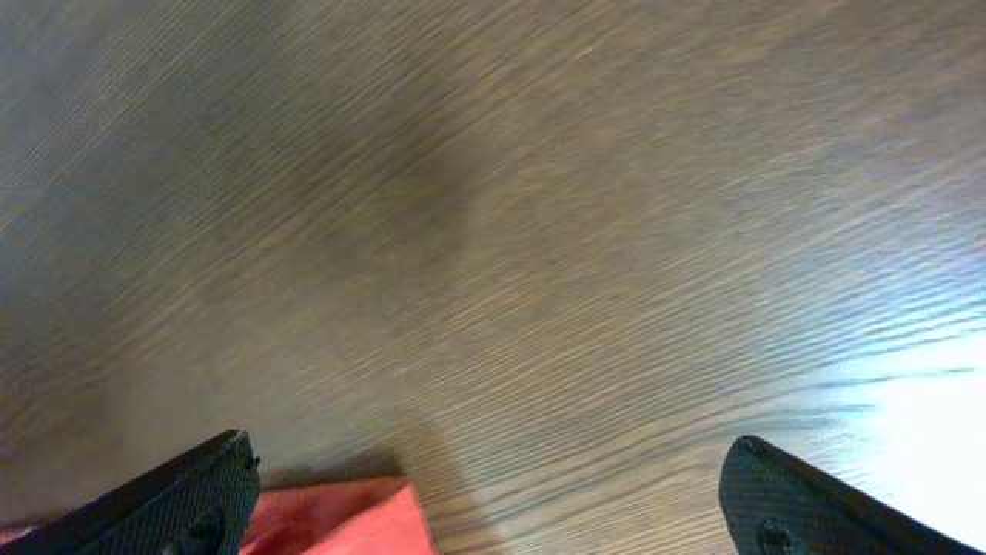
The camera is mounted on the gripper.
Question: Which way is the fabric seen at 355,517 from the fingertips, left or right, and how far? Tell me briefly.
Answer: Best guess: 6.6 centimetres to the left.

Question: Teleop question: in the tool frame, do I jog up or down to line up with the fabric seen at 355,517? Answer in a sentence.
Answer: Move the gripper down.

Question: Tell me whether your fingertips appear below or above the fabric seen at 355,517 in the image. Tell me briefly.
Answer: The fingertips appear above the fabric seen at 355,517 in the image.

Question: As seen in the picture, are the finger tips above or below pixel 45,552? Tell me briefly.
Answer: The finger tips appear above pixel 45,552 in the picture.

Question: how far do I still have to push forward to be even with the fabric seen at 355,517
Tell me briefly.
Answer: Something like 10.1 centimetres.

